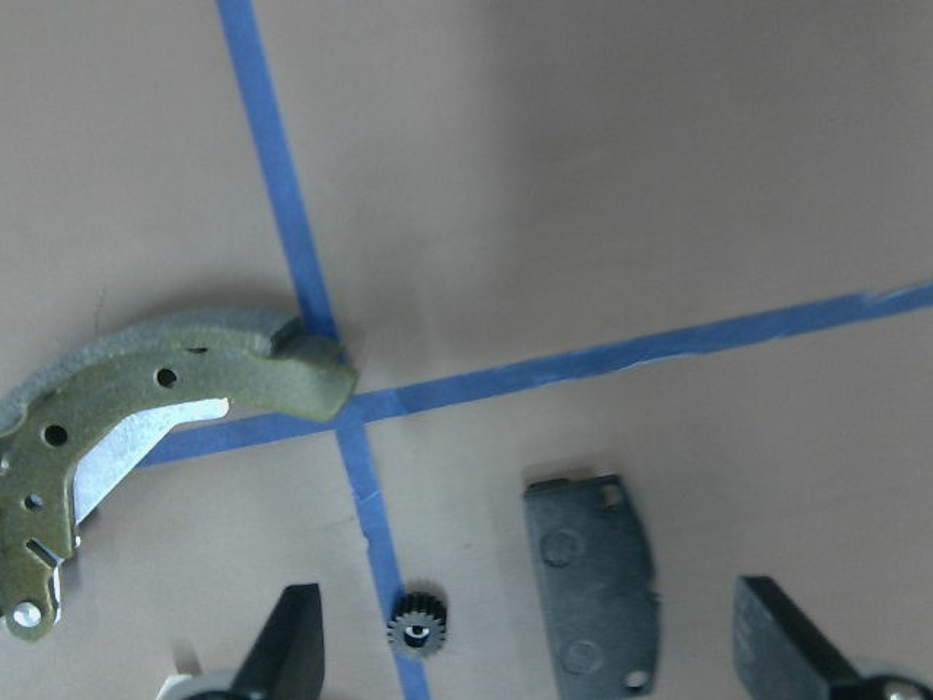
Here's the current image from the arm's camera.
on the wrist cam picture how far up or down is the small black bearing gear @ (419, 616) from where the fingers aim
(in inches)
Answer:
1.7 inches down
How far away from the viewer does the small black bearing gear @ (419, 616) sit? (in inches)
Answer:
approx. 9.3 inches
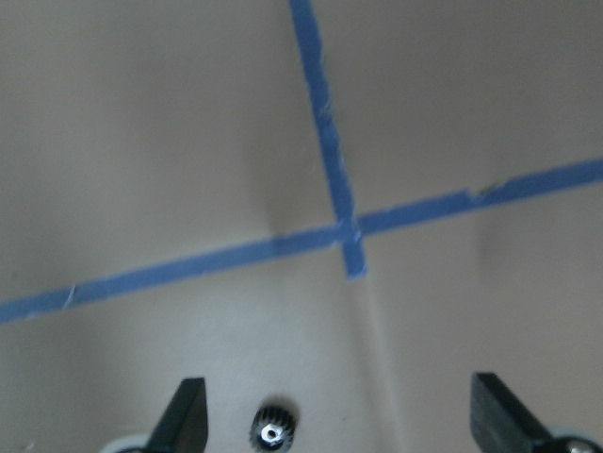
on the wrist cam picture how far up or down is the small dark bearing gear @ (273, 428) from where the fingers aim
(in inches)
Answer:
1.9 inches down
How far away from the viewer does the small dark bearing gear @ (273, 428) sit? (in inches)
Answer:
approx. 8.5 inches
